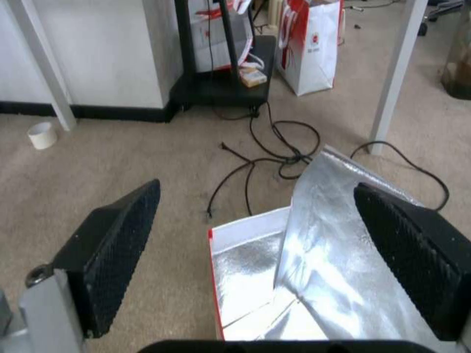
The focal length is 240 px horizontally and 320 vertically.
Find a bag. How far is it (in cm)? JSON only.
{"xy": [308, 30], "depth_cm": 95.9}
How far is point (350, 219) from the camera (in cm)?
30.6
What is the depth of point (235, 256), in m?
0.269
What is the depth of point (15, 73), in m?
1.017
